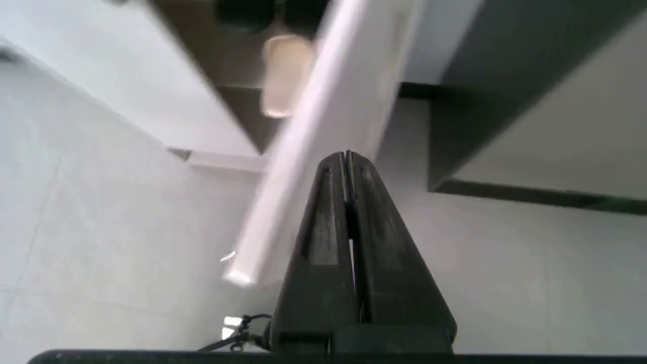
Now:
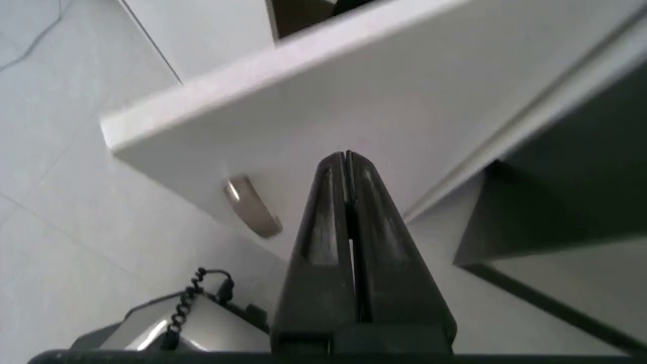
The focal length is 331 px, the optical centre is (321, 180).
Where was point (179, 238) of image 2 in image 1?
[179, 262]
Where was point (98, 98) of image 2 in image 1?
[51, 161]
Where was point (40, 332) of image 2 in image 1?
out of view
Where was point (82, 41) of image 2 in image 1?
[12, 111]
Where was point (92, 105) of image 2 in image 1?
[48, 169]
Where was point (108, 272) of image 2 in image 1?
[125, 317]
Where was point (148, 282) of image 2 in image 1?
[165, 312]
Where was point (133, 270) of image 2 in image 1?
[148, 306]
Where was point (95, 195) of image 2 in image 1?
[85, 252]
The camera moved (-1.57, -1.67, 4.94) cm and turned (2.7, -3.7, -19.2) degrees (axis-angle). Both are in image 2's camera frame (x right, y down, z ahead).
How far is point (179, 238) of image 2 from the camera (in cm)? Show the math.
Same point in image 1: (179, 262)
Lens distortion: small
Without the rotation = (179, 262) rotated by (-2.7, 3.7, 19.2) degrees = (181, 229)
Shift in y = 229 - 238 = -9 px, too small to triangulate
Depth: about 92.8 cm
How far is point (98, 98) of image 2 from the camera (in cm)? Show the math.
Same point in image 1: (51, 161)
Lens distortion: small
Without the rotation = (51, 161) rotated by (-2.7, 3.7, 19.2) degrees = (104, 97)
Shift in x = 104 - 98 = 6 px, too small to triangulate
Depth: about 105.3 cm
